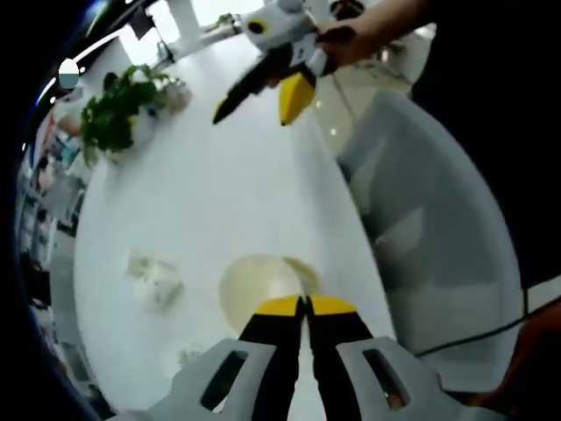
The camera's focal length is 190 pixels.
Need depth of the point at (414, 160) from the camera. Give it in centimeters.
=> About 20.4 centimeters from the camera.
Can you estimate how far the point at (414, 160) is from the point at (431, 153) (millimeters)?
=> ~30 millimeters
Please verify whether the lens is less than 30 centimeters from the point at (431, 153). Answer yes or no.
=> yes
